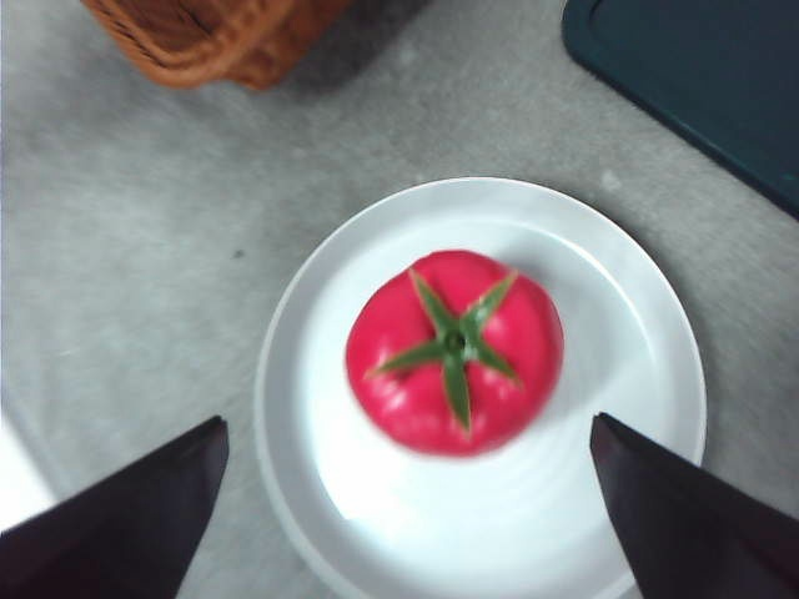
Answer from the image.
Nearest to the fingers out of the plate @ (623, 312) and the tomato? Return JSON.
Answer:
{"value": "tomato"}
